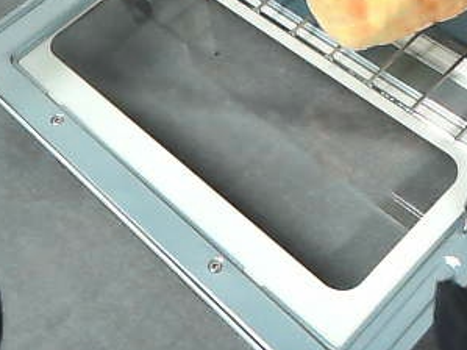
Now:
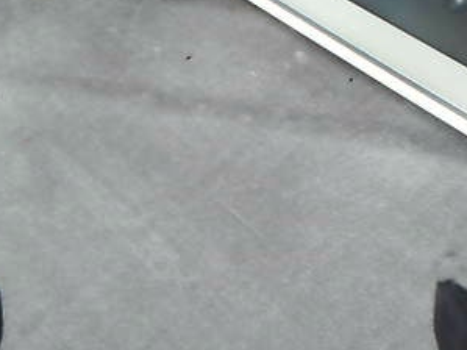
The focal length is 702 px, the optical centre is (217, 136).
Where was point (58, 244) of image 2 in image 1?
[85, 239]
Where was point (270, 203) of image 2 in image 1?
[297, 203]
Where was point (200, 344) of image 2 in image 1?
[225, 342]
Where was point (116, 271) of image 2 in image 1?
[142, 267]
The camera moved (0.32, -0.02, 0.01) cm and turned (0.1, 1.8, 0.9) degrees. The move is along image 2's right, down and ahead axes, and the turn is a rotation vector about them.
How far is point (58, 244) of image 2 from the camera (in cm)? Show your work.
Match in image 1: (85, 239)
Lens distortion: small
Corrected for the turn = (85, 239) rotated by (-0.1, -1.8, -0.9) degrees = (64, 243)
Shift in x = 64 − 58 = 6 px, too small to triangulate
Depth ≈ 37.4 cm
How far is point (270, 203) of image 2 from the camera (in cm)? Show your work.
Match in image 1: (297, 203)
Lens distortion: small
Corrected for the turn = (297, 203) rotated by (-0.1, -1.8, -0.9) degrees = (276, 203)
Shift in x = 276 − 270 = 6 px, too small to triangulate
Depth ≈ 37.3 cm
